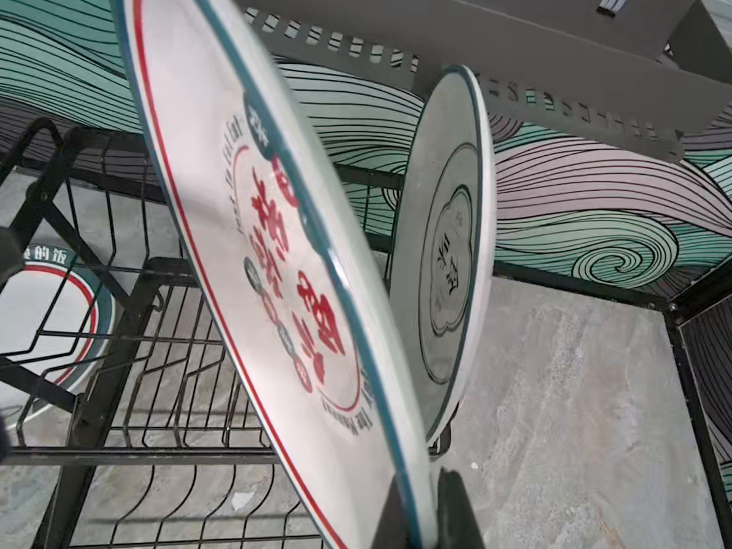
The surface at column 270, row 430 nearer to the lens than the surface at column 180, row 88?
nope
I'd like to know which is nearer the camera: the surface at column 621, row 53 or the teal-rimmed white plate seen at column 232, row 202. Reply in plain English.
The teal-rimmed white plate seen at column 232, row 202 is closest.
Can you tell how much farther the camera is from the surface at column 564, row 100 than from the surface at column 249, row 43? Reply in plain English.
That's about 17.9 centimetres.
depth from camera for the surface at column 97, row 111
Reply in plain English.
53.9 centimetres.
